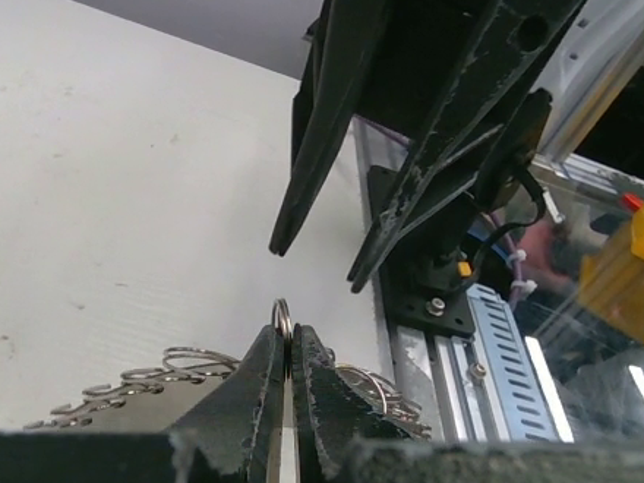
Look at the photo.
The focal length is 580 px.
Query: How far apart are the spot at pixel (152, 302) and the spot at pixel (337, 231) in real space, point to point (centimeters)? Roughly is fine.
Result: My estimate is 18 centimeters.
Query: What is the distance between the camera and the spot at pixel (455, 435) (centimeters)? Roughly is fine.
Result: That's 35 centimeters.
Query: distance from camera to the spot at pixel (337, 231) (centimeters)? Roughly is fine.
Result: Maybe 46 centimeters.
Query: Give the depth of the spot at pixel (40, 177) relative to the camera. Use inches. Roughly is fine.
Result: I'd estimate 15 inches.
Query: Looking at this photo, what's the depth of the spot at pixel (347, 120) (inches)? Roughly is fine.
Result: Its depth is about 6 inches.
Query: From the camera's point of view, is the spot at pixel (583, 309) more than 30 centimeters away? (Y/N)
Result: Y.
